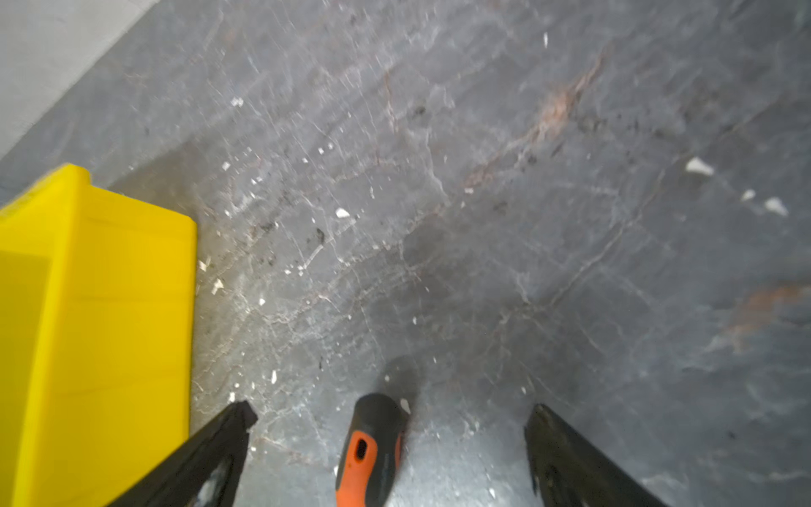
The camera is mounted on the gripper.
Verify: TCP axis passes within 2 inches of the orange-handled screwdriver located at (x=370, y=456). yes
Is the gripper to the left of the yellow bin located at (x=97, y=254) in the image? no
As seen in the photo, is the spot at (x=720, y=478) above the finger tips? no
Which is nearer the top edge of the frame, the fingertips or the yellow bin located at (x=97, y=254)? the yellow bin located at (x=97, y=254)
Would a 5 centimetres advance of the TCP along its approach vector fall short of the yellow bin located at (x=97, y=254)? yes
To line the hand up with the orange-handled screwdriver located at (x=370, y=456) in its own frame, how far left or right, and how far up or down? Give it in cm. 0.7 left, 3.2 down
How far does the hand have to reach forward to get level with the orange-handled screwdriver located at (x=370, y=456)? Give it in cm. 0.5
